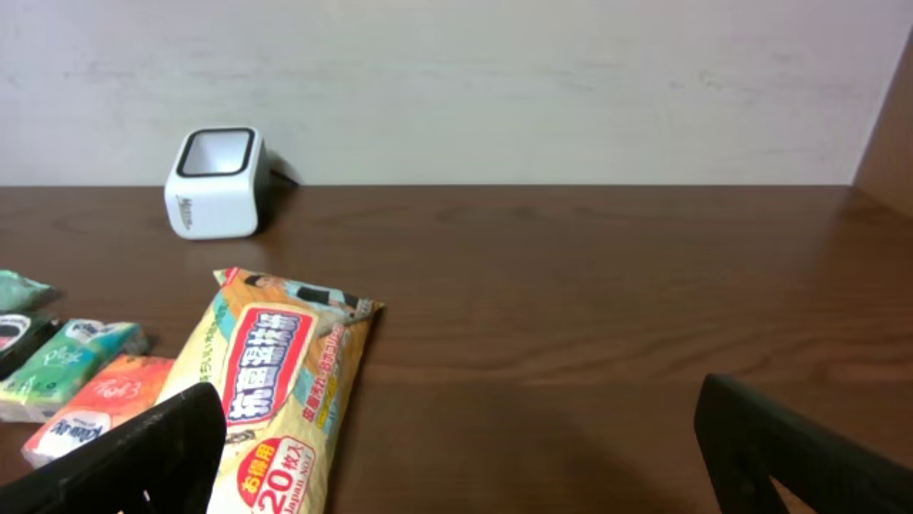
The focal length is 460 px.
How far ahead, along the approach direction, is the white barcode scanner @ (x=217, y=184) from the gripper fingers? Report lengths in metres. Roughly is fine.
In the pointing direction, the distance still to close between the jaws and the white barcode scanner @ (x=217, y=184) is 0.38 metres.
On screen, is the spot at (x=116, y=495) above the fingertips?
No.
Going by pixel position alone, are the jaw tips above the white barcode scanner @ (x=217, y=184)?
No.
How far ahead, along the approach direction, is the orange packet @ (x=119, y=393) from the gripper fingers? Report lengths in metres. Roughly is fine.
In the pointing direction, the distance still to close between the jaws and the orange packet @ (x=119, y=393) is 0.14 metres.
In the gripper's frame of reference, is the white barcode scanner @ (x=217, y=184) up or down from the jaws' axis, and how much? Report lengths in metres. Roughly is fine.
The up/down offset of the white barcode scanner @ (x=217, y=184) from the tool axis, in the gripper's frame, is 0.06 metres down.
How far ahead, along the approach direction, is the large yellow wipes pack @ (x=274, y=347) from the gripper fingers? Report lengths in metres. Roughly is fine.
In the pointing direction, the distance still to close between the jaws and the large yellow wipes pack @ (x=274, y=347) is 0.15 metres.
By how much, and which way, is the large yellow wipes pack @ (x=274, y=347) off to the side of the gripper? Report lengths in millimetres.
The lateral move that lines the hand up with the large yellow wipes pack @ (x=274, y=347) is 106 millimetres to the left.
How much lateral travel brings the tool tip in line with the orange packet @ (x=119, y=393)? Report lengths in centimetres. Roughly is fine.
To line the gripper up with the orange packet @ (x=119, y=393), it needs to move 20 centimetres to the left.
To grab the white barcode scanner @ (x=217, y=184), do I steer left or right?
With respect to the fingers, the white barcode scanner @ (x=217, y=184) is located on the left.
